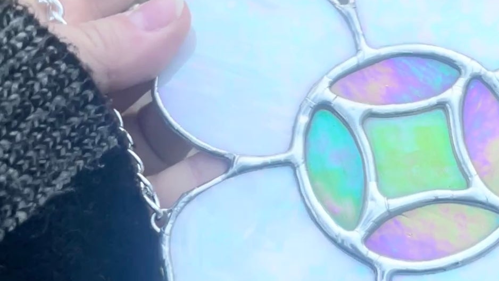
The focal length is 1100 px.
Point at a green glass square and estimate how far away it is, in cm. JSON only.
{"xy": [414, 153], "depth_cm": 35.1}
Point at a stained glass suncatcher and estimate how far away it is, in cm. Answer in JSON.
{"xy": [409, 176], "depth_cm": 35.0}
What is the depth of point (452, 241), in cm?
35.0
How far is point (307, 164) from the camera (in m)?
0.351
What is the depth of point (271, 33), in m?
0.359
